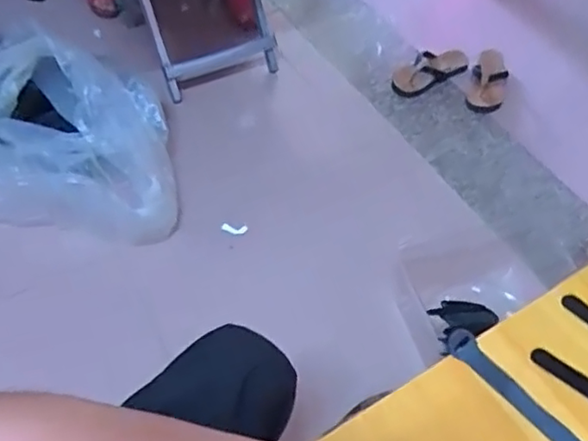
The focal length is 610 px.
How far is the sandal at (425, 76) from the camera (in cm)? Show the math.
Opposite edges: (392, 89), (463, 52)
Physical size ≈ 20.7 cm
Size in pixels = √((463 - 392)² + (89 - 52)²) = 80 px
Depth = focal length · physical size / size in pixels = 610 · 20.7 / 80 = 157.8 cm
